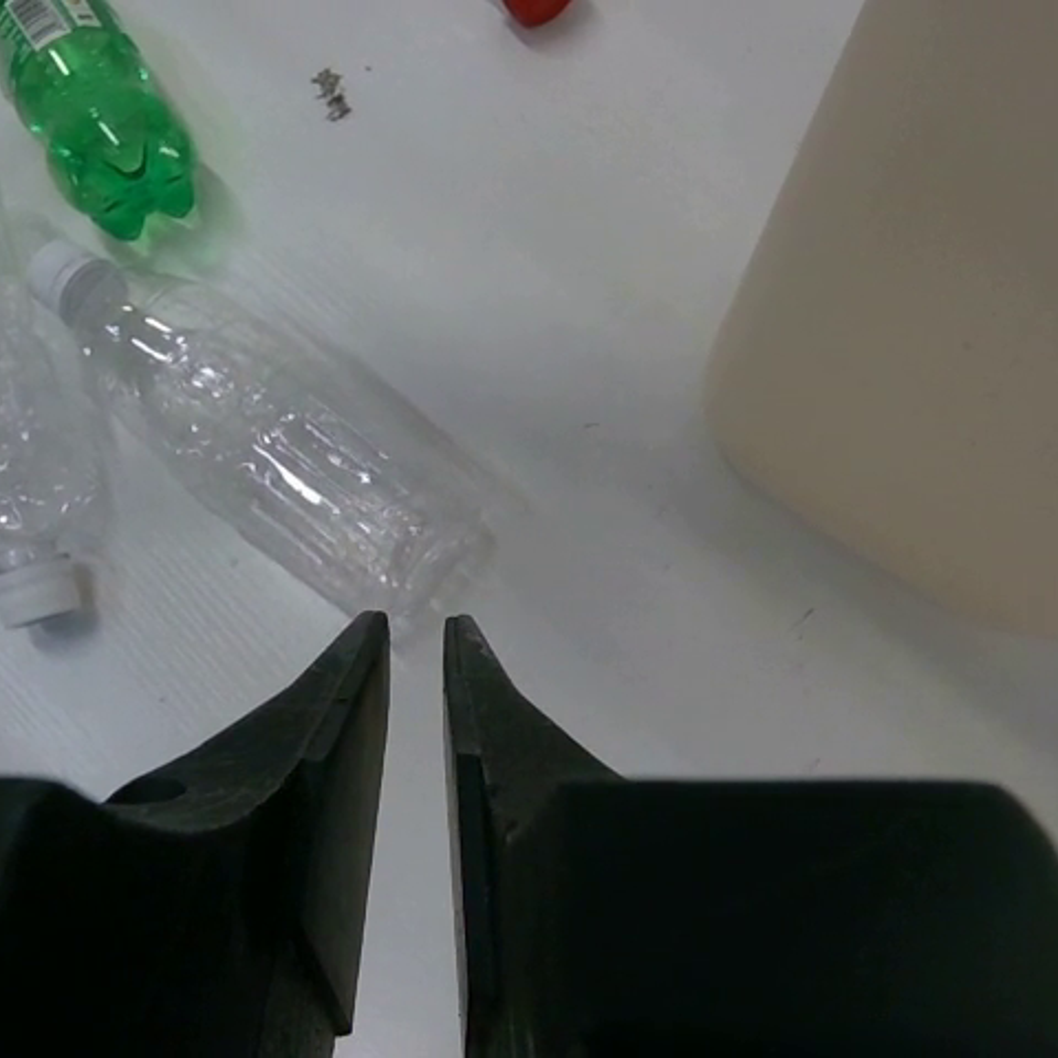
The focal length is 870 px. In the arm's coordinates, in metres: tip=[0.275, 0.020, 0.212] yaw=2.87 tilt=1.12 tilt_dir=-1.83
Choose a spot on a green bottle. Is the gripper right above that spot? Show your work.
Green bottle: at (122, 155)
Going straight down, the gripper lands at: (451, 695)
Gap right in the picture ≈ -0.136 m
Gap up in the picture ≈ 0.219 m
Picture right, in the arm's axes = (cos(yaw), sin(yaw)) = (cos(2.87), sin(2.87)) = (-0.963, 0.268)
Picture up, in the arm's axes = (-sin(yaw), cos(yaw)) = (-0.268, -0.963)
Move = gap right × picture right + gap up × picture up = -0.136 × (-0.963, 0.268) + 0.219 × (-0.268, -0.963) = (0.072, -0.247) m
New position = tip + move = (0.275, 0.020) + (0.072, -0.247) = (0.347, -0.227) m
Length of the move = √(0.072² + (-0.247)²) = 0.257 m
Lined up (within 0.02 m)? 0.257 ≥ 0.02, so no
